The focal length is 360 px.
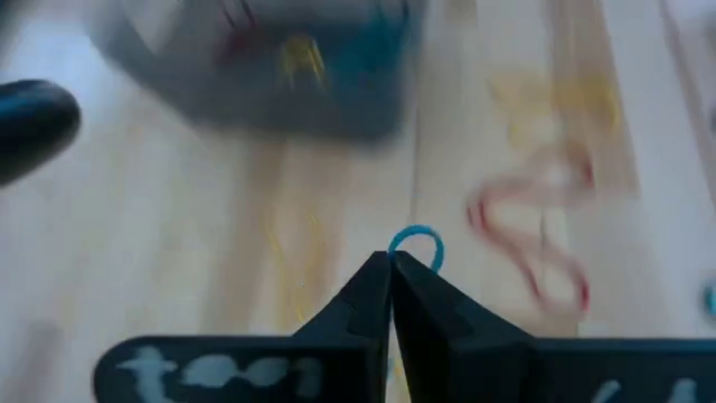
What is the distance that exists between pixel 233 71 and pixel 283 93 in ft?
0.19

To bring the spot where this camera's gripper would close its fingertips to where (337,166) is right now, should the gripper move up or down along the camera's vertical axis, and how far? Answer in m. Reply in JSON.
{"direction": "up", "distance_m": 0.047}

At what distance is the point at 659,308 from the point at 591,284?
0.108ft

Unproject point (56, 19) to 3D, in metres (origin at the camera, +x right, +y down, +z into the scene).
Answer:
(-0.334, -0.204, 0.394)

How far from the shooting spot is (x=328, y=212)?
244mm

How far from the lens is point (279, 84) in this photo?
0.962 ft

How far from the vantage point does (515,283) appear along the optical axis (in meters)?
0.21

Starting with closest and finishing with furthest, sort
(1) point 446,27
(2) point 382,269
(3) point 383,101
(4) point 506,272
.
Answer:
(2) point 382,269, (4) point 506,272, (3) point 383,101, (1) point 446,27

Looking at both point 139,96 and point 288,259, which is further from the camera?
point 139,96

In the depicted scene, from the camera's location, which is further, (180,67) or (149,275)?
(180,67)

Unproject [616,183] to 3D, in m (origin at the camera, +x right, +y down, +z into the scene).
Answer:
(0.157, -0.013, 0.219)

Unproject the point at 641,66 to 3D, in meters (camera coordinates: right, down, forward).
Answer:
(0.195, -0.096, 0.248)

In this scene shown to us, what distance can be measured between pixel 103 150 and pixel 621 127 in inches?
15.47

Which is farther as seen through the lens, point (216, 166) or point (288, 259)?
point (216, 166)

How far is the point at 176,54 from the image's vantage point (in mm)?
274

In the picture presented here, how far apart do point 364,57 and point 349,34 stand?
0.103ft

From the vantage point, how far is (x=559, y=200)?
8.68 inches

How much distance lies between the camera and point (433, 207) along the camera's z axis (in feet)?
0.76

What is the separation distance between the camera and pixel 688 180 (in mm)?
212

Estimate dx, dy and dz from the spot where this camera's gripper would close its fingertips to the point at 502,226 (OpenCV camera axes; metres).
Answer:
(0.077, -0.006, 0.111)

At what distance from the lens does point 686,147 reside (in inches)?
8.68

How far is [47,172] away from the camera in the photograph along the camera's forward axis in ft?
0.99

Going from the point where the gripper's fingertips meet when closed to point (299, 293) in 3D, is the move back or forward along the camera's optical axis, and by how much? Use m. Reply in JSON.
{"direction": "forward", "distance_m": 0.115}

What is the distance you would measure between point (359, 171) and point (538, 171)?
117mm

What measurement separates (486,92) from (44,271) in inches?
13.74

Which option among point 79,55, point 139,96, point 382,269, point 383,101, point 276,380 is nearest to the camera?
point 276,380

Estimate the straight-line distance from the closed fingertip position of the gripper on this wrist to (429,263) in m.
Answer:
0.12
